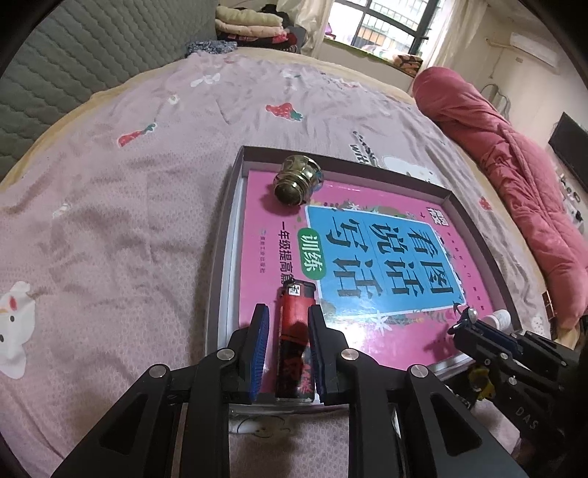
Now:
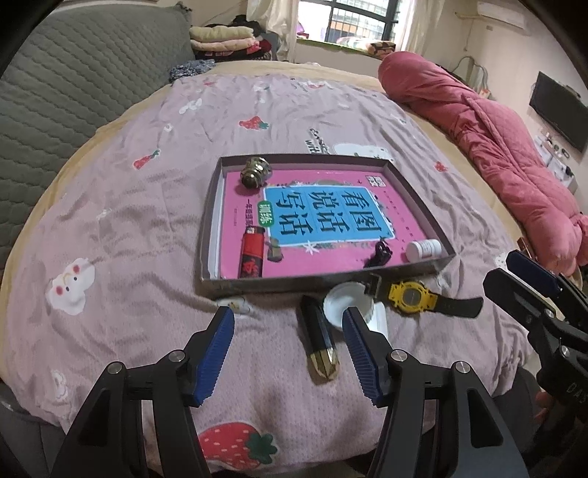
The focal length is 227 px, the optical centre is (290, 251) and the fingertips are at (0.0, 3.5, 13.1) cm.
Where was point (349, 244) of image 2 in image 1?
[425, 316]
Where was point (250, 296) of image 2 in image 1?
[294, 417]
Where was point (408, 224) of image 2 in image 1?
[475, 283]
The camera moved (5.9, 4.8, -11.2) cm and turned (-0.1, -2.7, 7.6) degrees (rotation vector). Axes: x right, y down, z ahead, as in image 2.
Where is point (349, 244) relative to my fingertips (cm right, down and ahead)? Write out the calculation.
Same point in image 1: (425, 316)
Lens distortion: too large to triangulate
Depth by eye ≈ 27.3 cm
Right of the camera ≈ 7.3 cm
Down from the camera ≈ -0.9 cm
From the fingertips = (right, down, depth) − fingertips = (7.3, -0.9, 27.3) − (0.0, 3.5, 13.1) = (7.3, -4.4, 14.2) cm
Would the fingertips close on that exact spot? no
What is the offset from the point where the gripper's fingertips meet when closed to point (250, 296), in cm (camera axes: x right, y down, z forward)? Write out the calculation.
Same point in image 1: (294, 417)
Lens distortion: too large to triangulate
Depth by eye ≈ 21.8 cm
Right of the camera = (x − centre x) × depth / focal length = (250 − 290) × 21.8 / 227 = -3.8 cm
Down from the camera = (y − centre y) × depth / focal length = (296 − 251) × 21.8 / 227 = 4.3 cm
From the fingertips = (right, down, depth) − fingertips = (-3.8, 4.3, 21.8) − (0.0, 3.5, 13.1) = (-3.8, 0.8, 8.7) cm
Would the fingertips close on that exact spot? no
